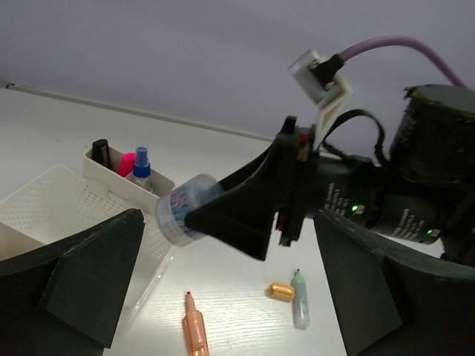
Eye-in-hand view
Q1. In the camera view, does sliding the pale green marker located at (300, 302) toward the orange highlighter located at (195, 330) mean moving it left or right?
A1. left

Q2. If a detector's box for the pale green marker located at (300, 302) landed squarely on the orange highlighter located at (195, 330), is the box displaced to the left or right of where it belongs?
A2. left

